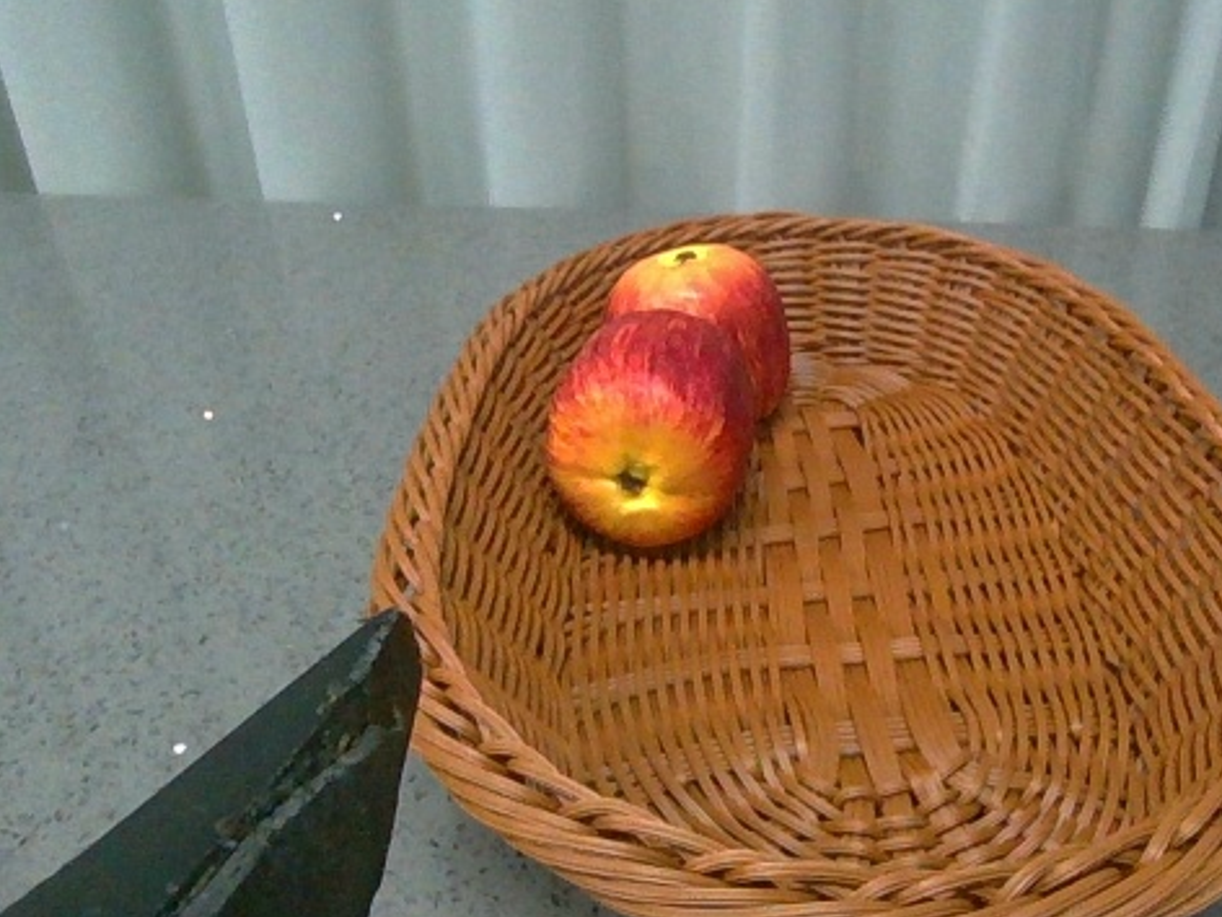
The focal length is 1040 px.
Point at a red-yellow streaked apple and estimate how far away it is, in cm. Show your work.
Position in the image: (718, 283)
Edges: (640, 259), (791, 359)
Apparent span = sqrt((791 - 640)^2 + (359 - 259)^2) = 181 px
True span ≈ 6.7 cm
Depth = focal length * true span / apparent span = 1040 * 6.7 / 181 = 38.5 cm
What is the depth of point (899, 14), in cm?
63.8
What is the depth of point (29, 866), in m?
0.249
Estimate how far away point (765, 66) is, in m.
0.630
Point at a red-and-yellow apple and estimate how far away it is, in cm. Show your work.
Position in the image: (653, 400)
Edges: (651, 312), (651, 545)
Apparent span = 545 - 312 = 233 px
True span ≈ 7.4 cm
Depth = focal length * true span / apparent span = 1040 * 7.4 / 233 = 33.0 cm
